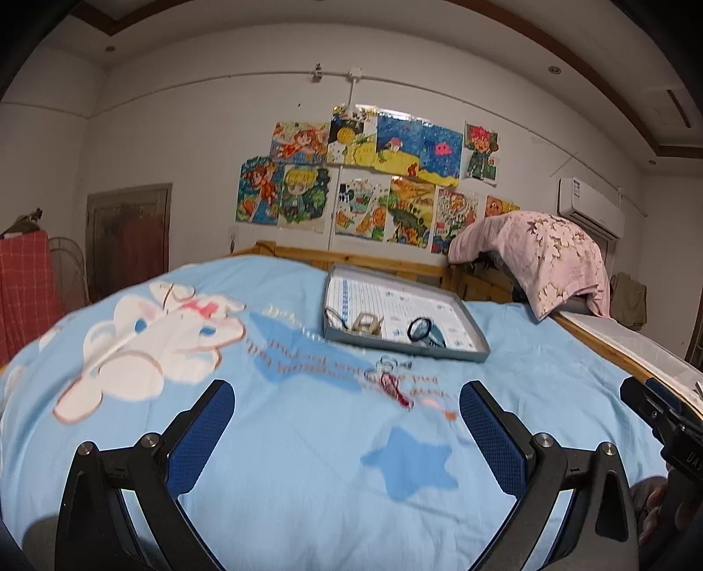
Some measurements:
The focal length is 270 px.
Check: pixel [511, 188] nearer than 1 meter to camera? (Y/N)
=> N
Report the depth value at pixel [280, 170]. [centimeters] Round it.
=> 130 centimeters
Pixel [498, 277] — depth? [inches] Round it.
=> 42 inches
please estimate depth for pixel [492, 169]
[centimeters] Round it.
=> 131 centimeters
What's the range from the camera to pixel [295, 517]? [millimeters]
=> 163 millimeters
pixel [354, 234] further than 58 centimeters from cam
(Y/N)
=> Y
